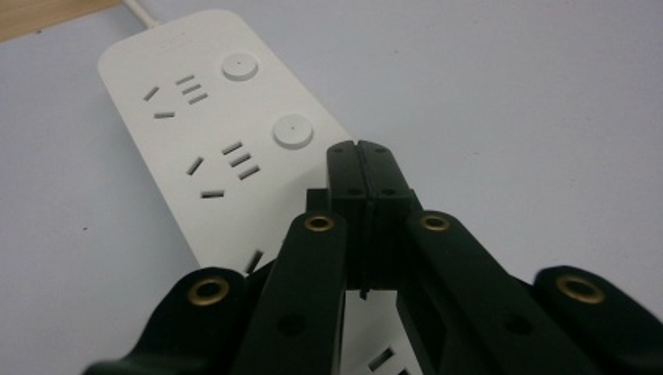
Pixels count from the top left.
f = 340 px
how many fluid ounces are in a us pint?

there are 16 us fluid ounces in a us pint.

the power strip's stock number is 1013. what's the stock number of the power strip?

1013

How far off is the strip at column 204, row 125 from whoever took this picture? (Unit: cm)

Around 13.0cm.

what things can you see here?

a white power strip with its cord, and a black gripper

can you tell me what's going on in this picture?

a black gripper with closed fingers is held over a white power strip with round buttons, lying on a pale surface.

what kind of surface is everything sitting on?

a plain, light grey surface

